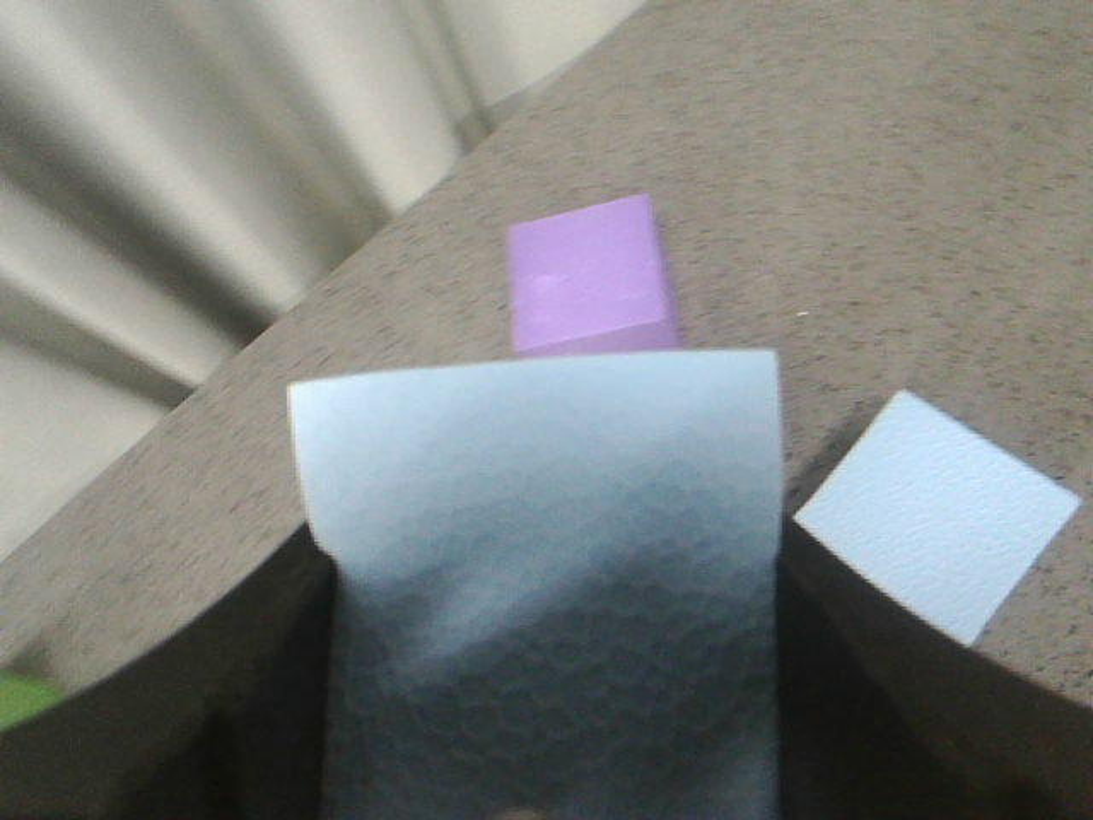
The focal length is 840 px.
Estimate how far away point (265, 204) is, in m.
0.41
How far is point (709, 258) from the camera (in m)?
0.38
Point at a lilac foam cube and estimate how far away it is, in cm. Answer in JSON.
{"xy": [590, 277], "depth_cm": 32.3}
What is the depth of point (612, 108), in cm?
43.8
